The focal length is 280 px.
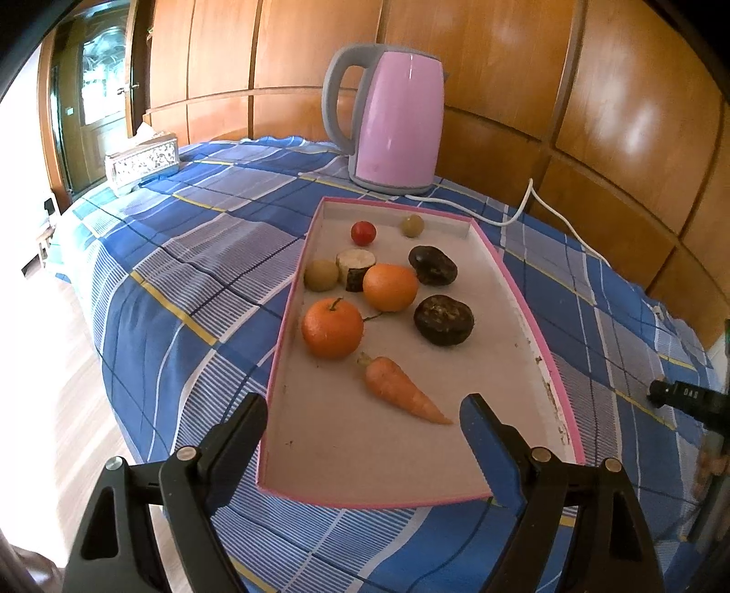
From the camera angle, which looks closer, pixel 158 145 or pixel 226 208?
pixel 226 208

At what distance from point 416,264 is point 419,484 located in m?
0.177

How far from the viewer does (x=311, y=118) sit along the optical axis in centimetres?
57.4

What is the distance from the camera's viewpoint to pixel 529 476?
0.060 m

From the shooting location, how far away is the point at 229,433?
77 millimetres

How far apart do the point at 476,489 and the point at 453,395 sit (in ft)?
0.219

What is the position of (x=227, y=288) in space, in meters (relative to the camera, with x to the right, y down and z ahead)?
(-0.118, -0.025, 0.223)

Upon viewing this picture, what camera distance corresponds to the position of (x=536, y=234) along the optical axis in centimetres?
41.8

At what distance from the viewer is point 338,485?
0.431 ft

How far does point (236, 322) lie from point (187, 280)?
3.21 inches

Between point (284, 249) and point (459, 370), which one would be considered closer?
point (459, 370)

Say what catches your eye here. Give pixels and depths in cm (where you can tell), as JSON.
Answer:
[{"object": "tissue box", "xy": [142, 160]}, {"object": "cut dark-skinned chunk", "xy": [357, 268], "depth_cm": 22.1}, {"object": "pink kettle", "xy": [397, 123], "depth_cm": 33.3}, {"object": "carrot", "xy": [402, 390], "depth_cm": 16.0}, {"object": "pink-rimmed tray", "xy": [511, 283], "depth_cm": 23.4}, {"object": "red tomato", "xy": [363, 233], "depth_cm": 27.7}]

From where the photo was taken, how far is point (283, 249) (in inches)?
10.89

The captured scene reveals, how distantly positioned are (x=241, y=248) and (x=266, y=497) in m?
0.232

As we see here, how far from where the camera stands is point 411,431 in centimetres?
15.9

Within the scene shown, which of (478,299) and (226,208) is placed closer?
(478,299)

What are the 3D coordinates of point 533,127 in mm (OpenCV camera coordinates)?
(325, -364, 367)

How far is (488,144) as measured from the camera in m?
0.437
